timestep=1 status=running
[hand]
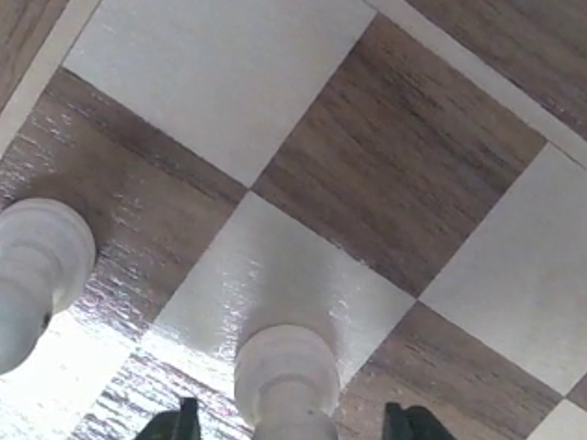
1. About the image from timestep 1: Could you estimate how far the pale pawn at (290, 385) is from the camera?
10.1 cm
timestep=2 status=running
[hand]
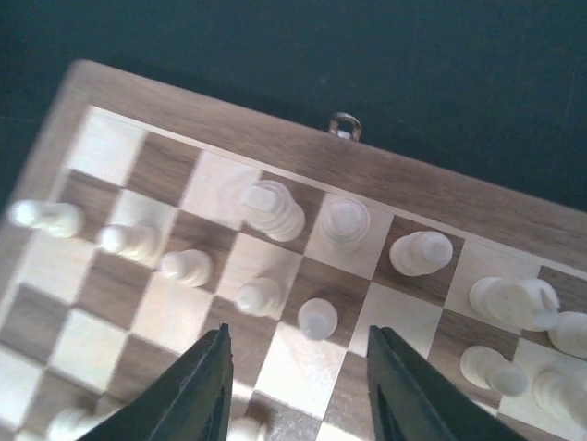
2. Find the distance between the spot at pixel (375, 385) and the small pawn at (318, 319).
3.7 cm
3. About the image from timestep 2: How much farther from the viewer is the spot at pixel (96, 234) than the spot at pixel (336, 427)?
2.4 cm
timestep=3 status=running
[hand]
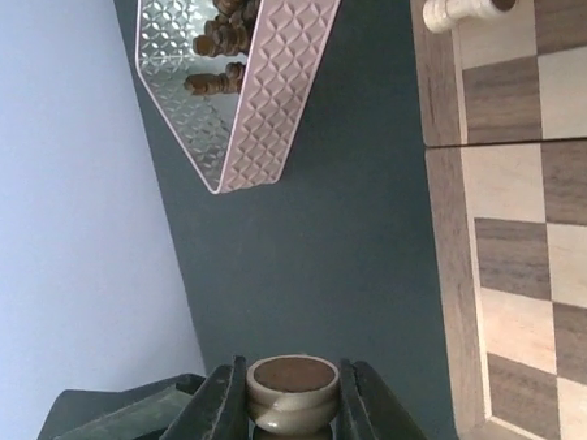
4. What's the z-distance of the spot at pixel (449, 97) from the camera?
20.6 cm
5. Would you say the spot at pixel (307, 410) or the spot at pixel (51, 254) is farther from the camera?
the spot at pixel (51, 254)
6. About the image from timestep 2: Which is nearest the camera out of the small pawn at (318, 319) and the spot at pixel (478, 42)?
the small pawn at (318, 319)
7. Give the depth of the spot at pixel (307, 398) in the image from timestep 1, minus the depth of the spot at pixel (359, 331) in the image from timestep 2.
-5.0 cm
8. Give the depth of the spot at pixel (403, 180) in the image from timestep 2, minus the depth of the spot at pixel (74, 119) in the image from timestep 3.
-49.0 cm
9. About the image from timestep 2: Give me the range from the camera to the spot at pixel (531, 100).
17.9 cm
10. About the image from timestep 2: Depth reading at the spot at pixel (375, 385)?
9.2 cm
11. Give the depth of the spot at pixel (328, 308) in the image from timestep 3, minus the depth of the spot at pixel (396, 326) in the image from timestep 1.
25.0 cm
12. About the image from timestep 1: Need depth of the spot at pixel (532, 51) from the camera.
9.9 cm
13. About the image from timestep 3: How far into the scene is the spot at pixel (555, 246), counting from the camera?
18.3 cm
